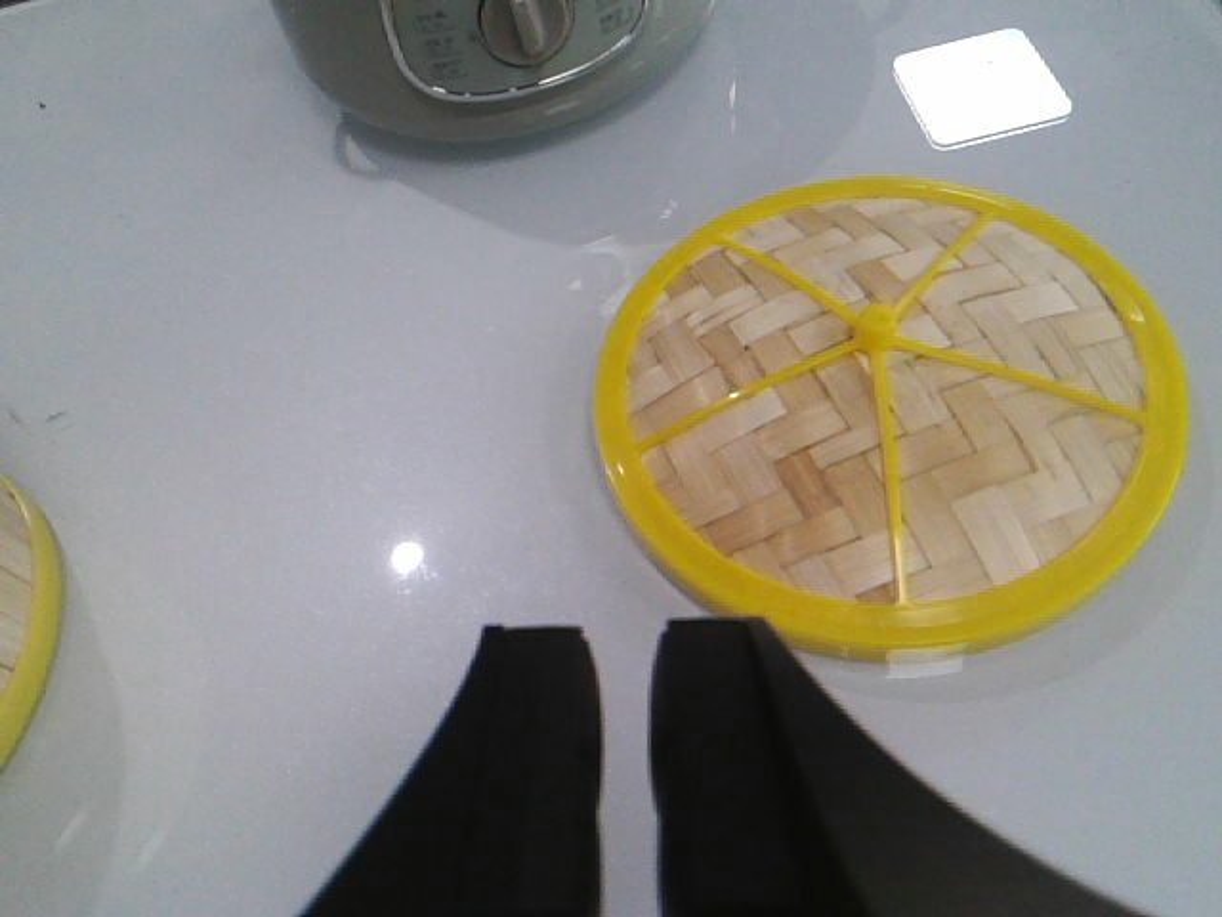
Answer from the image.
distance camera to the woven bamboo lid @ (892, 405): 34.0 centimetres
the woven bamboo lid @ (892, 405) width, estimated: 21.5 centimetres
